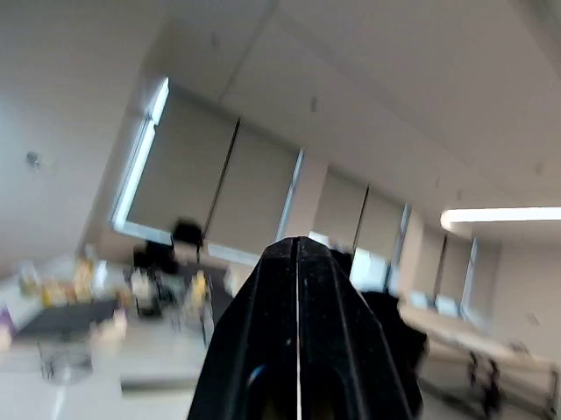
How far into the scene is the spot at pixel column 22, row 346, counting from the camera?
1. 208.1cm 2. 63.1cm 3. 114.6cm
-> 2. 63.1cm
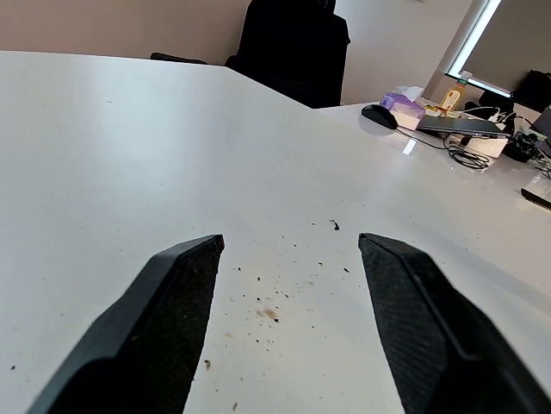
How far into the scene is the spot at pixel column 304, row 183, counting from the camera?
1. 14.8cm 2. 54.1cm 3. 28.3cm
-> 3. 28.3cm
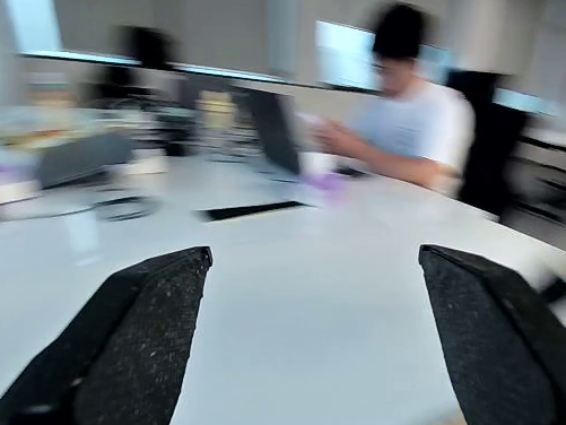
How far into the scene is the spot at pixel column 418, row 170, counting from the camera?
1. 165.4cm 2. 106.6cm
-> 2. 106.6cm
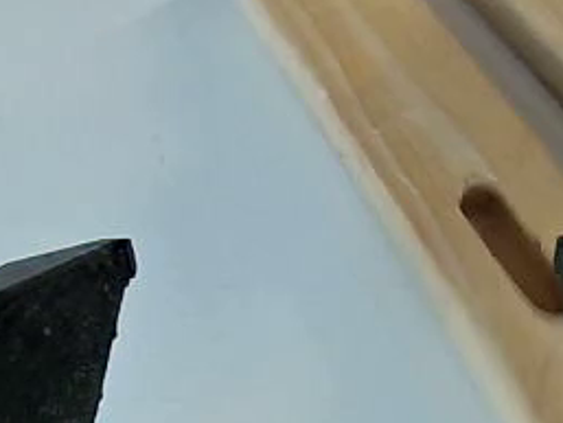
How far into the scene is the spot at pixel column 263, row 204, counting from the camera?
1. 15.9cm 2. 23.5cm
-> 1. 15.9cm
